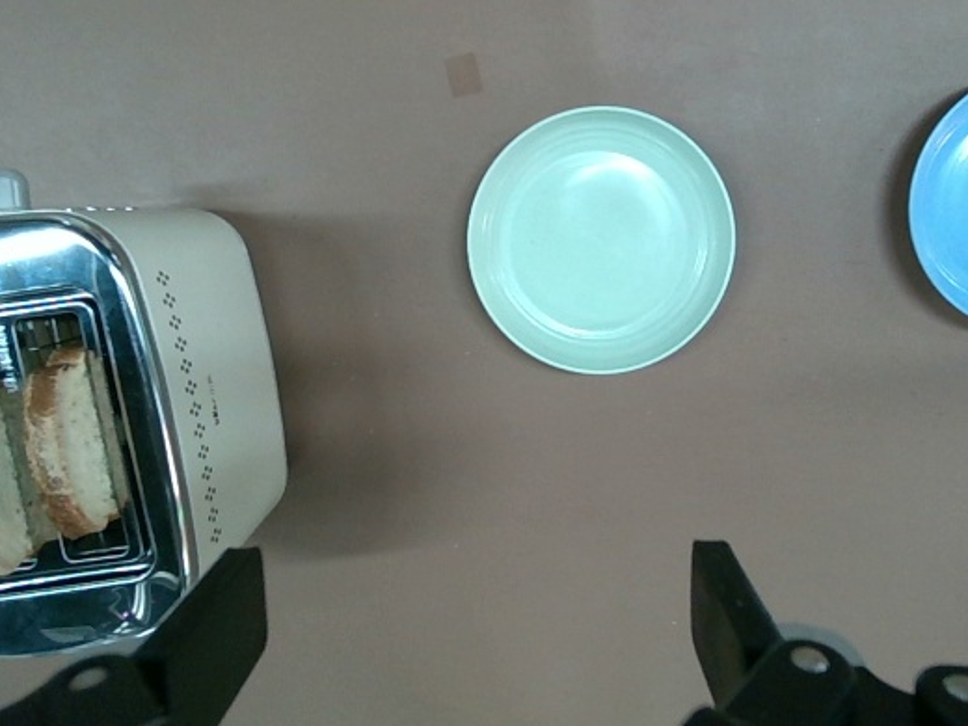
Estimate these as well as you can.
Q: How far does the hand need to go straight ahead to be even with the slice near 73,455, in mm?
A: 201 millimetres
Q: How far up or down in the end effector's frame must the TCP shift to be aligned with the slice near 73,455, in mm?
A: Down 42 millimetres
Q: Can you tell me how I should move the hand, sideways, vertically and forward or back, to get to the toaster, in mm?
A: Left 203 millimetres; up 41 millimetres; forward 241 millimetres
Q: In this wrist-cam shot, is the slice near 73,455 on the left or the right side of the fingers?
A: Left
